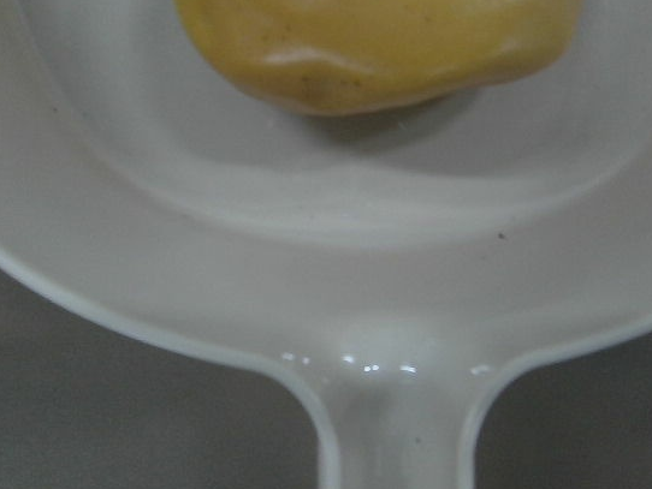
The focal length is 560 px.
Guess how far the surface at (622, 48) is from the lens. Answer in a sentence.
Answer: Seen from the camera, the surface at (622, 48) lies at a depth of 0.161 m.
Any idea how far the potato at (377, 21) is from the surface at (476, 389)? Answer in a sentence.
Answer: Taking depth into account, the potato at (377, 21) and the surface at (476, 389) are 0.082 m apart.
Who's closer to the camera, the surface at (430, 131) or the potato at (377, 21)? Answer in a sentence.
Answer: Of the surface at (430, 131) and the potato at (377, 21), the lower depth value goes to the potato at (377, 21).
